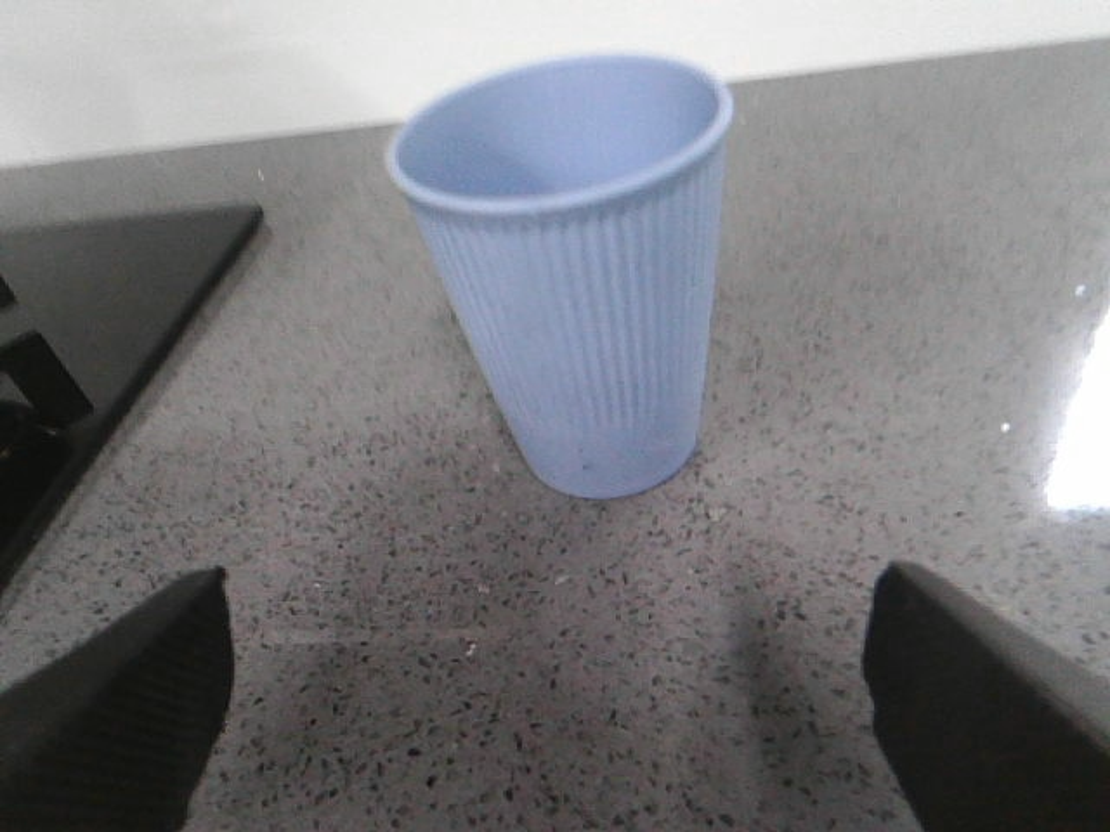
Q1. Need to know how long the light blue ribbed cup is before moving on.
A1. Approx. 116 millimeters

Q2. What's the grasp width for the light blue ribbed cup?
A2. Approx. 72 millimeters

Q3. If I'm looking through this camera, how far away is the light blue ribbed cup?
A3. Approx. 187 millimeters

